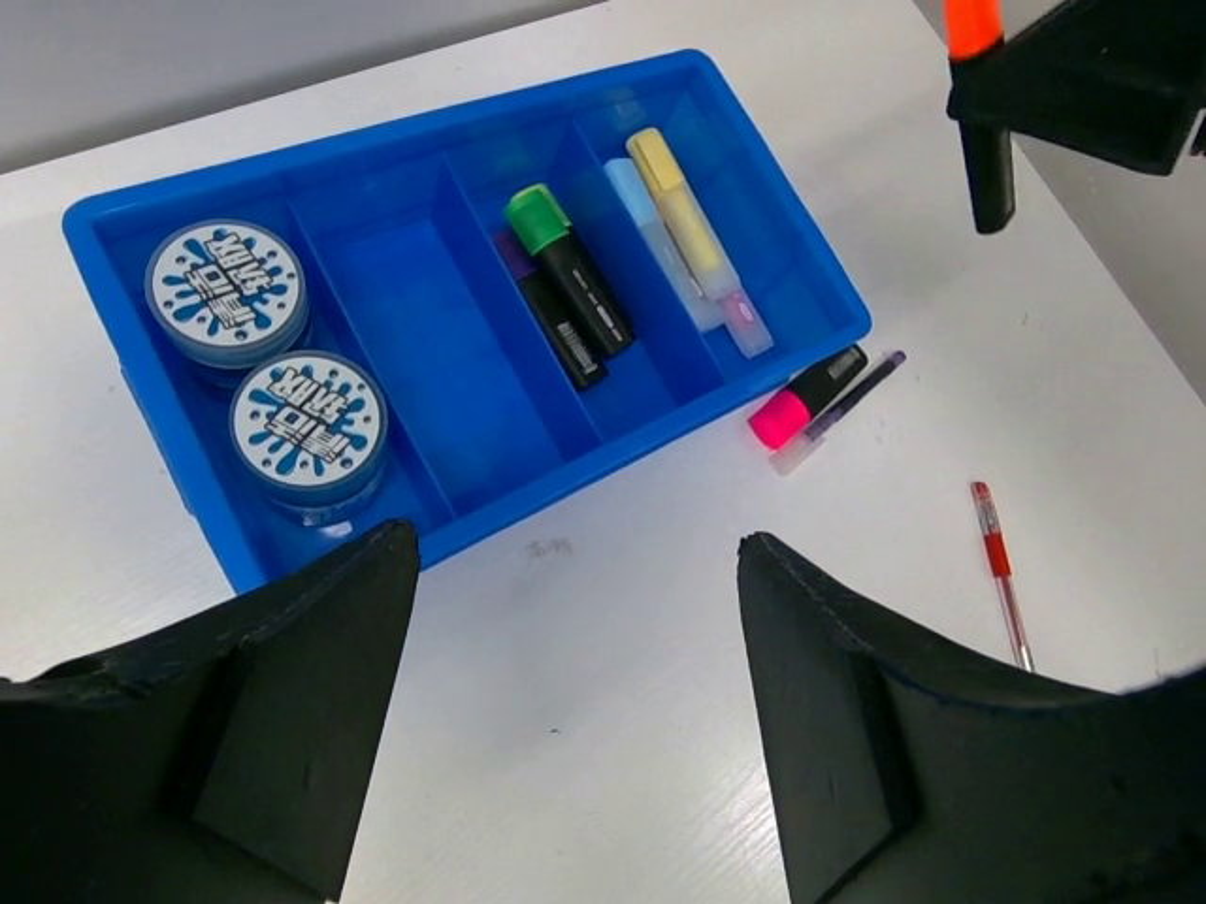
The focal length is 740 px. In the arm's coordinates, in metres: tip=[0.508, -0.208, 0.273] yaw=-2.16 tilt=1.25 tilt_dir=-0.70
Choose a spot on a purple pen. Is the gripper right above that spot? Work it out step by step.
Purple pen: pixel (798, 451)
Where the gripper would land: (439, 652)
Offset right in the image ≈ 0.215 m
Offset up in the image ≈ 0.132 m
Image right, in the arm's axes = (cos(yaw), sin(yaw)) = (cos(-2.16), sin(-2.16)) = (-0.556, -0.831)
Image up, in the arm's axes = (-sin(yaw), cos(yaw)) = (0.831, -0.556)
Move = offset right * image right + offset up * image up = 0.215 * (-0.556, -0.831) + 0.132 * (0.831, -0.556) = (-0.010, -0.252) m
New position = tip + move = (0.508, -0.208) + (-0.010, -0.252) = (0.498, -0.460) m
Distance to move = sqrt((-0.010)^2 + (-0.252)^2) = 0.252 m
Lined up (within 0.02 m)? 0.252 >= 0.02, so no
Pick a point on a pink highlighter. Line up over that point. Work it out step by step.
Pink highlighter: pixel (801, 400)
Where the gripper would land: (439, 652)
Offset right in the image ≈ 0.213 m
Offset up in the image ≈ 0.162 m
Image right, in the arm's axes = (cos(yaw), sin(yaw)) = (cos(-2.16), sin(-2.16)) = (-0.556, -0.831)
Image up, in the arm's axes = (-sin(yaw), cos(yaw)) = (0.831, -0.556)
Move = offset right * image right + offset up * image up = 0.213 * (-0.556, -0.831) + 0.162 * (0.831, -0.556) = (0.016, -0.267) m
New position = tip + move = (0.508, -0.208) + (0.016, -0.267) = (0.524, -0.475) m
Distance to move = sqrt(0.016^2 + (-0.267)^2) = 0.267 m
Lined up to begin with (within 0.02 m)? 0.267 >= 0.02, so no
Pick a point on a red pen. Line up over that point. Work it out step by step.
Red pen: pixel (990, 526)
Where the gripper would land: (439, 652)
Offset right in the image ≈ 0.363 m
Offset up in the image ≈ 0.094 m
Image right, in the arm's axes = (cos(yaw), sin(yaw)) = (cos(-2.16), sin(-2.16)) = (-0.556, -0.831)
Image up, in the arm's axes = (-sin(yaw), cos(yaw)) = (0.831, -0.556)
Move = offset right * image right + offset up * image up = 0.363 * (-0.556, -0.831) + 0.094 * (0.831, -0.556) = (-0.124, -0.354) m
New position = tip + move = (0.508, -0.208) + (-0.124, -0.354) = (0.384, -0.562) m
Distance to move = sqrt((-0.124)^2 + (-0.354)^2) = 0.375 m
Lined up to begin with (within 0.02 m)? 0.375 >= 0.02, so no
